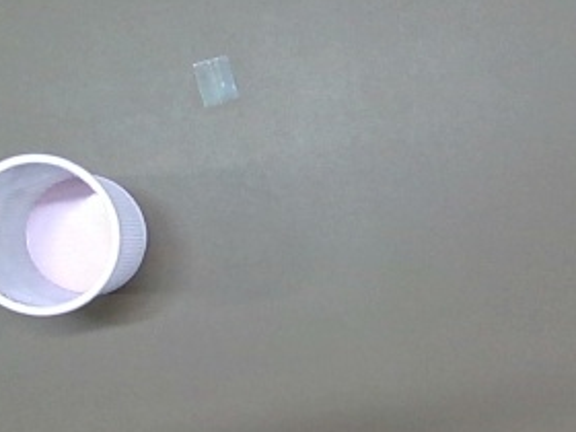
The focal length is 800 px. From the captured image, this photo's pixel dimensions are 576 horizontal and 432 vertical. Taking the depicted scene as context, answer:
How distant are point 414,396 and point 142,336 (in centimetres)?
19.2

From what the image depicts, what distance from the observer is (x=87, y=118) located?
0.554m

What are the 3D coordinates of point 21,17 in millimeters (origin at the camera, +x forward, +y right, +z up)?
(556, -172, 126)

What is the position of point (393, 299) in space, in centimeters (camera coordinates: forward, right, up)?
(54.7, 7.4, -5.8)

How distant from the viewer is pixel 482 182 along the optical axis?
0.547 meters

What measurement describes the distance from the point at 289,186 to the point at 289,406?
0.497 ft

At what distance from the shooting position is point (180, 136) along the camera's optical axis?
1.812 feet

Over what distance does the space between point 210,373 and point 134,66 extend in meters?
0.210

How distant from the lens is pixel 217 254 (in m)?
0.550

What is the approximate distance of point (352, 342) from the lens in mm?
547

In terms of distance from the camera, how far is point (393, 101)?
0.550 meters

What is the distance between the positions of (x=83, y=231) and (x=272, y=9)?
0.634ft

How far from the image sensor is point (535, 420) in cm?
54.2

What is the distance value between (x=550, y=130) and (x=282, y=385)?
0.835ft

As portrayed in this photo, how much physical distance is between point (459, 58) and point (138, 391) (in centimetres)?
31.5

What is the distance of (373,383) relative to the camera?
0.546 meters

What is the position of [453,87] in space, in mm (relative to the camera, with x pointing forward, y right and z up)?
(549, 113, 86)

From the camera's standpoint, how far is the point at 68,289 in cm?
54.3
